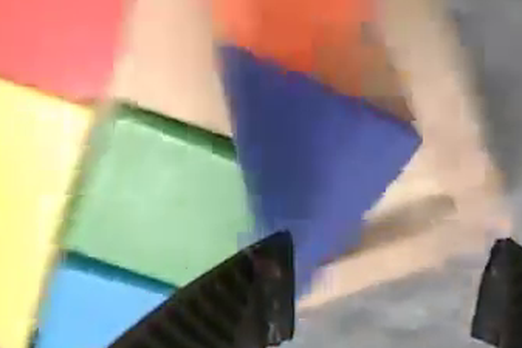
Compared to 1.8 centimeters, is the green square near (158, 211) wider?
yes
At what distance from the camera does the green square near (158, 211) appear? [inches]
Roughly 6 inches from the viewpoint.
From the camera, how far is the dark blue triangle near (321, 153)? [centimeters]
14 centimeters, roughly.
